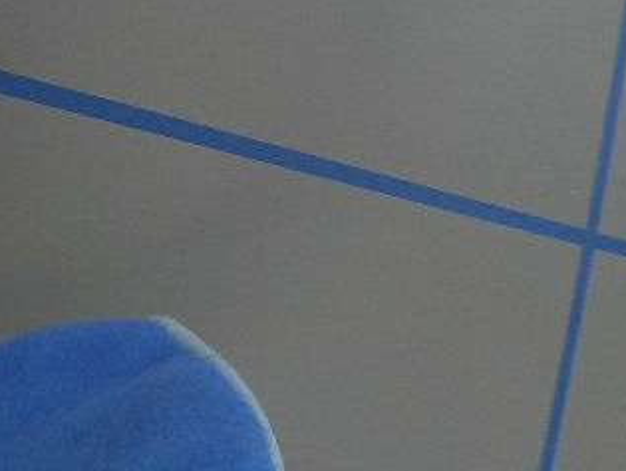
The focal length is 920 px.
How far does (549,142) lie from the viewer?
1.803 ft

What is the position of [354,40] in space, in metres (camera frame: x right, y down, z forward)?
(0.022, -0.102, 0.479)

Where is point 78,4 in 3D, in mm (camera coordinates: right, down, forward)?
(-106, -104, 408)

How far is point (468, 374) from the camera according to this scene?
0.537 m

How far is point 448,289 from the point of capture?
52.5 centimetres

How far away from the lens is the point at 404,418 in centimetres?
51.9

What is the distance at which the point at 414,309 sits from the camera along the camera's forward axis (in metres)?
0.515

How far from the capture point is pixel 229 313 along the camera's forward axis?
460 millimetres

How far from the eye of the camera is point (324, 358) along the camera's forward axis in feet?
1.607

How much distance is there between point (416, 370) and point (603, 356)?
0.141 m

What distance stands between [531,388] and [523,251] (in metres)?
0.083

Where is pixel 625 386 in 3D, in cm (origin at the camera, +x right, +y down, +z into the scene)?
(19.6, 9.5, 59.9)

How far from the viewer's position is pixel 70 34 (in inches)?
16.06

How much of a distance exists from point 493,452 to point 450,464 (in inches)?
1.24

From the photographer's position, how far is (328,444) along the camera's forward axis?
0.497 meters

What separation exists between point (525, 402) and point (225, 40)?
281 millimetres

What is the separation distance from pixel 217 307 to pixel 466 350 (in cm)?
15.8

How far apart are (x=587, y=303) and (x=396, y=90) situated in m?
0.190
